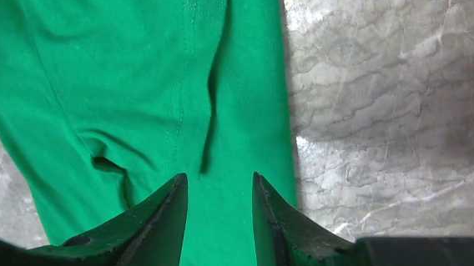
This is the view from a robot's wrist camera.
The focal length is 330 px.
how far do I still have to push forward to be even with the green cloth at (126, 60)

74 millimetres

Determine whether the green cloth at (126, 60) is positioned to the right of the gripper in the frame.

Nope

